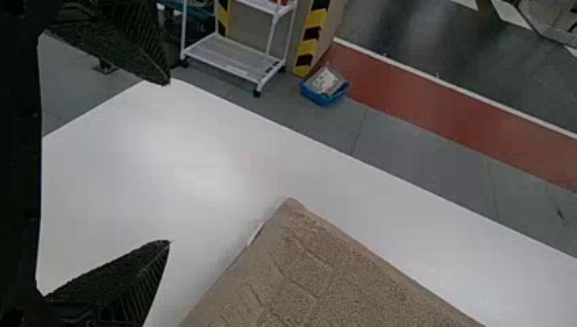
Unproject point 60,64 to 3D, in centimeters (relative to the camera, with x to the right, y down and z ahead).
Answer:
(-126.0, -53.9, 161.1)

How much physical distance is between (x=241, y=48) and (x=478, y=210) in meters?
1.76

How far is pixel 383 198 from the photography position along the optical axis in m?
0.33

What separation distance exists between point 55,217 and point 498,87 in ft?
11.61

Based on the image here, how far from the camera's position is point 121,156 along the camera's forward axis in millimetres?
298

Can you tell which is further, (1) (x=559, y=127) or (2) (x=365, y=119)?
(1) (x=559, y=127)

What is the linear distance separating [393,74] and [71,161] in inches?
102.17

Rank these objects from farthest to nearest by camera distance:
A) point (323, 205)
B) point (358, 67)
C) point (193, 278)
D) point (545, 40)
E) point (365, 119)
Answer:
point (545, 40) > point (358, 67) > point (365, 119) > point (323, 205) > point (193, 278)

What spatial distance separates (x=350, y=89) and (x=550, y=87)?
2.68 m

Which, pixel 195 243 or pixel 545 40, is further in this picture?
pixel 545 40

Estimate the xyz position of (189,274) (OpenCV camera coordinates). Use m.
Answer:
(-0.082, 0.093, 0.244)

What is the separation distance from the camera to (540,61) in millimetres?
3852

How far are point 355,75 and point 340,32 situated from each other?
848 mm

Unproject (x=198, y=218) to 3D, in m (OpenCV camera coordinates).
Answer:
(-0.085, 0.053, 0.275)

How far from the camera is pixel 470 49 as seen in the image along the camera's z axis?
138.42 inches

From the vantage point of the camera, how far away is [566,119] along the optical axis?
269.6cm

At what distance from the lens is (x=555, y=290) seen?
11.50 inches

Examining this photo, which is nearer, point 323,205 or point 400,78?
point 323,205

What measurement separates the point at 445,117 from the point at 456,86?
67.2cm

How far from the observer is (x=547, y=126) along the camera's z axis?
8.222ft

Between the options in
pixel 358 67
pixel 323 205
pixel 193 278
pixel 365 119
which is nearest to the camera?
pixel 193 278

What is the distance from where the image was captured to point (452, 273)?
28.5cm

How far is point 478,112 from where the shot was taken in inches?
93.37
